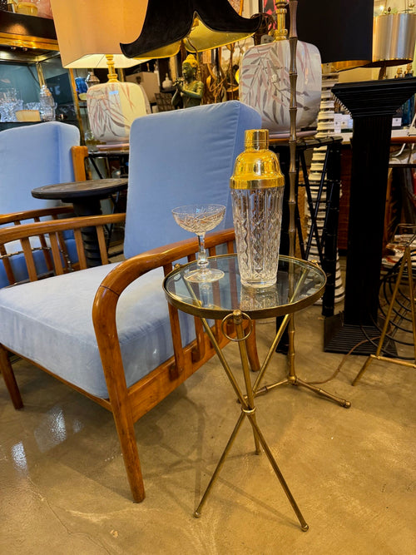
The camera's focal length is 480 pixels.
Based on the photo, the length of the gold metal stand at column 245, row 408 is estimated at 48.0 centimeters.
The physical width of the gold shaker lid comes out to 8.8 centimeters.
The vector from the gold metal stand at column 245, row 408 to the gold shaker lid at column 256, row 164 has a length of 51.1 centimeters.
